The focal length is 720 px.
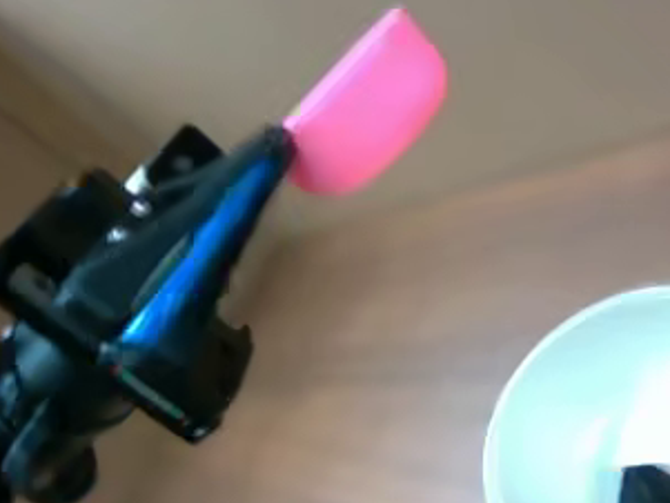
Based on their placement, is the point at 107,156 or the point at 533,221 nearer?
the point at 533,221

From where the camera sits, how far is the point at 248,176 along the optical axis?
0.775 ft

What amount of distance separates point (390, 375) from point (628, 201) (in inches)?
11.12

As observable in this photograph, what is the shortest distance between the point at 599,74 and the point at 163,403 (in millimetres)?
511

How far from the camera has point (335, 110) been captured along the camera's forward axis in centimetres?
24.1

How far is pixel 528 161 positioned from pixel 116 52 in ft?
1.749

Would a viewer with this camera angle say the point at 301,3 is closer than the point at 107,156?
Yes

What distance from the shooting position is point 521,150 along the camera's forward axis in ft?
2.490

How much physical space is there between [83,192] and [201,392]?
0.092 metres

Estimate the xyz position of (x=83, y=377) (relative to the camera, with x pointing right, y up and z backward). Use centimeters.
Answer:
(-9.3, -4.7, -26.4)

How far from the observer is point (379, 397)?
73.9 cm

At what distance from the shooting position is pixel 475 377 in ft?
2.137

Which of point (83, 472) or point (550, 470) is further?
point (550, 470)

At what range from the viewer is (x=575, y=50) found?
0.615 meters

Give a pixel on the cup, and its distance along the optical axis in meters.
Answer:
[366, 103], 0.242 meters

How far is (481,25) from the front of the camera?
632mm

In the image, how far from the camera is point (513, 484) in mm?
426

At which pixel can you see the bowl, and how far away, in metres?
[657, 421], 0.444 metres

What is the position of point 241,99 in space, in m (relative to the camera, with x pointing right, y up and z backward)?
(-0.116, 0.189, -0.885)
